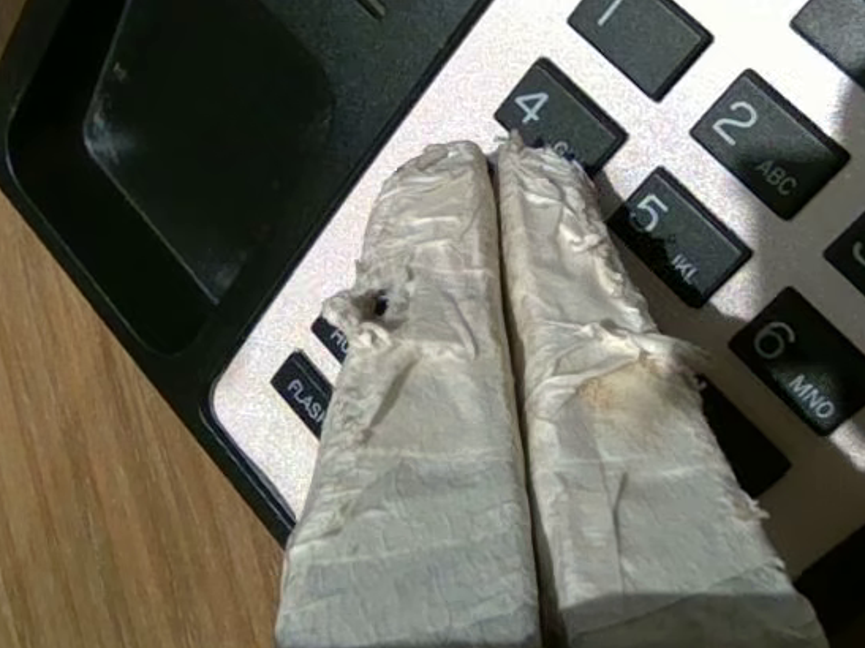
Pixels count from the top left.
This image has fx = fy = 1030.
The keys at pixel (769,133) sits 11.4cm from the camera.
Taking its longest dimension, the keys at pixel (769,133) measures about 1.5cm.
